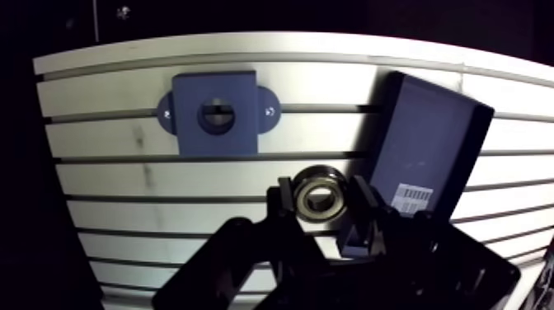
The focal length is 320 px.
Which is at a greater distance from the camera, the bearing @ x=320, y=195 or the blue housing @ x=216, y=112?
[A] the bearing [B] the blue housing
[B] the blue housing
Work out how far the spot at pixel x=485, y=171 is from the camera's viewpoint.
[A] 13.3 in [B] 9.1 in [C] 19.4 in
[A] 13.3 in
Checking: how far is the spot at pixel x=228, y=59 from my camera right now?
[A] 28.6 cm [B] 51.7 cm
[A] 28.6 cm
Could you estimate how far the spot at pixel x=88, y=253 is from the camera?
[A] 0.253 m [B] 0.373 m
[B] 0.373 m
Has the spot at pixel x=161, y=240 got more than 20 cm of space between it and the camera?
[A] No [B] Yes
[B] Yes
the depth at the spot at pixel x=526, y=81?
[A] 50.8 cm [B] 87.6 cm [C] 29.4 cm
[C] 29.4 cm
